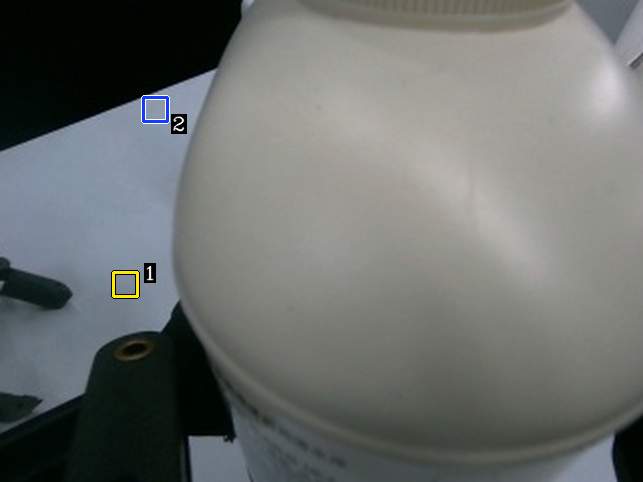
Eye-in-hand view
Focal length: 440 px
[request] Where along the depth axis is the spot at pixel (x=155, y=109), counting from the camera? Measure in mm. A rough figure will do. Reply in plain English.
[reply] Depth: 494 mm.
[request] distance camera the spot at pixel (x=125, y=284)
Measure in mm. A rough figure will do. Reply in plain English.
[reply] Close to 346 mm.
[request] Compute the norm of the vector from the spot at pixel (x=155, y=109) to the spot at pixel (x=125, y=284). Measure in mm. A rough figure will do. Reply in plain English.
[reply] About 236 mm, straight-line.
